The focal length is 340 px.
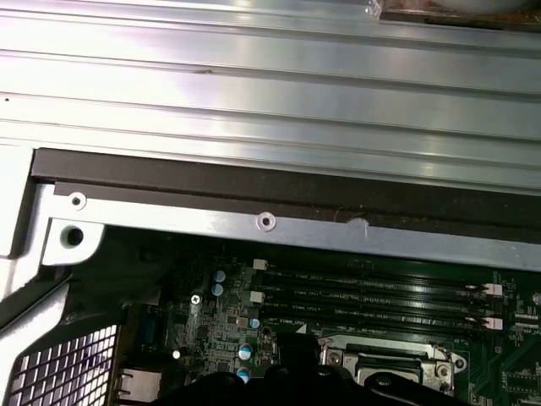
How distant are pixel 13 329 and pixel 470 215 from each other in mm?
130

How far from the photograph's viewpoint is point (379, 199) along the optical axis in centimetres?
8.3

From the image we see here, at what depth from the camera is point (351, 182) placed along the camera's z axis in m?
0.084

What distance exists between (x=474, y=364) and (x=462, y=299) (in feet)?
0.135

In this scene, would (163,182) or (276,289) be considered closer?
(163,182)

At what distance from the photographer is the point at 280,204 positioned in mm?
85

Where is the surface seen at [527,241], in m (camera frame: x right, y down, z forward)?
(0.064, 0.008, 0.082)

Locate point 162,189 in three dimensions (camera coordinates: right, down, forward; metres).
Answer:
(-0.027, -0.005, 0.086)

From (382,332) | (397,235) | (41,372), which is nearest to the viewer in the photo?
(397,235)

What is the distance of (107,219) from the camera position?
0.284 feet

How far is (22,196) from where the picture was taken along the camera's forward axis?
0.087 metres

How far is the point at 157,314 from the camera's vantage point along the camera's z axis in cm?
22.2

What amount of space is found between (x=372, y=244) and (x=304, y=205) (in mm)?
19

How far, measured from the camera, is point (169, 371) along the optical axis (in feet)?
0.682

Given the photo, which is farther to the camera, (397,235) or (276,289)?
(276,289)

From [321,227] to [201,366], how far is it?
6.98 inches

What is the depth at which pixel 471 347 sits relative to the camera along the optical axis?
21.6cm

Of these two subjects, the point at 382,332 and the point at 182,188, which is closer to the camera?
the point at 182,188

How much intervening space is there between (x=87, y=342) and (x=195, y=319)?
7.6cm

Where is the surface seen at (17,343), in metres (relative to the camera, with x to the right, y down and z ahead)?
(-0.074, 0.040, 0.098)

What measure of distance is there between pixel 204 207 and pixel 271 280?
0.470 feet

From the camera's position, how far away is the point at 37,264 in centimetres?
8.8

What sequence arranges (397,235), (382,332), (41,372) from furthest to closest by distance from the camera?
(382,332) > (41,372) > (397,235)
